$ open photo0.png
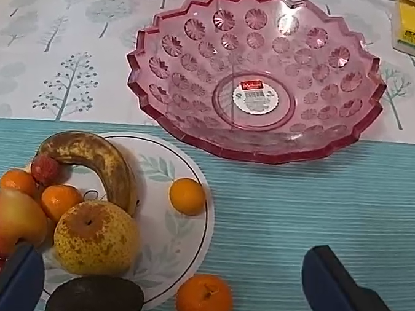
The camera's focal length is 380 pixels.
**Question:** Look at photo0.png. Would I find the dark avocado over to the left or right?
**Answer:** left

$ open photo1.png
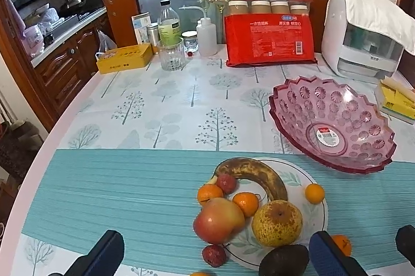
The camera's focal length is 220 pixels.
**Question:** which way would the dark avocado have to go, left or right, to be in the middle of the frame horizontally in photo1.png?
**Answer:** left

